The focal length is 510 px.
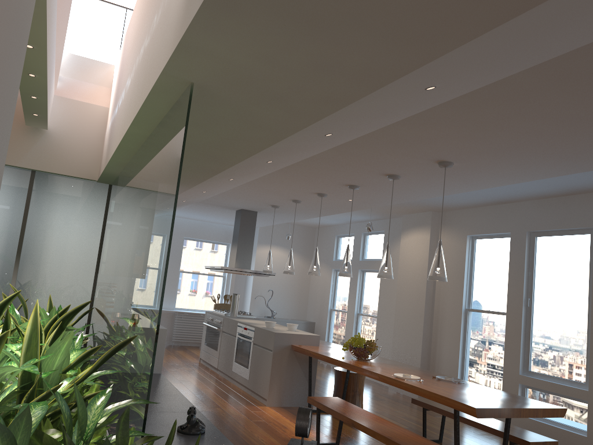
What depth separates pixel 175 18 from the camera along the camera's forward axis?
2235 millimetres

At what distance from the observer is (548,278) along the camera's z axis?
590 centimetres

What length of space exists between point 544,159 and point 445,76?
2.02 metres

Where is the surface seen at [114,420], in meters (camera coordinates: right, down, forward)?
(-0.76, 0.83, 2.14)

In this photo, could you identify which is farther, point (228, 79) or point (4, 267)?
point (4, 267)

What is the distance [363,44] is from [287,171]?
132 inches

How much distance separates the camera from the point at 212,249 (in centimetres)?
1083

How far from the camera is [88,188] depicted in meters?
5.58

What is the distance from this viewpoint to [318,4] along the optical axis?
5.52 feet

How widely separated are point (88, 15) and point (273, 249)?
18.2 ft

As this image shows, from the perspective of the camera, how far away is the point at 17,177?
17.4ft

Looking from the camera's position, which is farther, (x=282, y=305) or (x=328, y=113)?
(x=282, y=305)

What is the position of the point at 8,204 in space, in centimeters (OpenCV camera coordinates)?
(-293, -19, 524)

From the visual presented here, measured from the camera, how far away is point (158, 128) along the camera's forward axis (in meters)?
3.18

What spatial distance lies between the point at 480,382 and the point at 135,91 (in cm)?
550

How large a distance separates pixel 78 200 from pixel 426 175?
3.64 m

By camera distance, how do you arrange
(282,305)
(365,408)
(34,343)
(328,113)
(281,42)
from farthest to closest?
(282,305), (365,408), (328,113), (34,343), (281,42)

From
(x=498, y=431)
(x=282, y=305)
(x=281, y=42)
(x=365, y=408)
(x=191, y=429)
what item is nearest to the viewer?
(x=281, y=42)

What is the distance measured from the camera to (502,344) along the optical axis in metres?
6.33

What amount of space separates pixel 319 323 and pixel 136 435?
843 cm

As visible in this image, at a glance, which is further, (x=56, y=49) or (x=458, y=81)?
(x=56, y=49)

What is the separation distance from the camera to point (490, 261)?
6.76 meters

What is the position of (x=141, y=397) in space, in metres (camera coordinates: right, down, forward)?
(-0.72, 0.81, 2.37)
